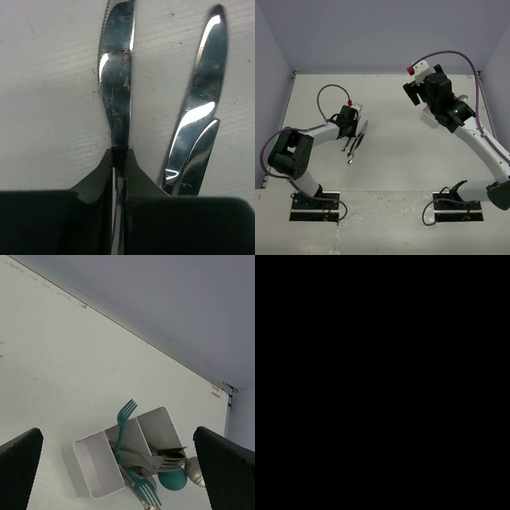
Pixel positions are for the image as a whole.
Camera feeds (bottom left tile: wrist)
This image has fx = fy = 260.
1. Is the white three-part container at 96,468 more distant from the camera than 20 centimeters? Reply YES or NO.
YES.
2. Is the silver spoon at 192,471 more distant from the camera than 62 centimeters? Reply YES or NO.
NO.
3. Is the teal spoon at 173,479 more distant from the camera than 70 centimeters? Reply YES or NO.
NO.
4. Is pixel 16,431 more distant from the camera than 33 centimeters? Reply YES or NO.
YES.
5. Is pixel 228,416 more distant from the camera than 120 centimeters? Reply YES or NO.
NO.
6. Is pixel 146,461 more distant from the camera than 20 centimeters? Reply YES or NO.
YES.
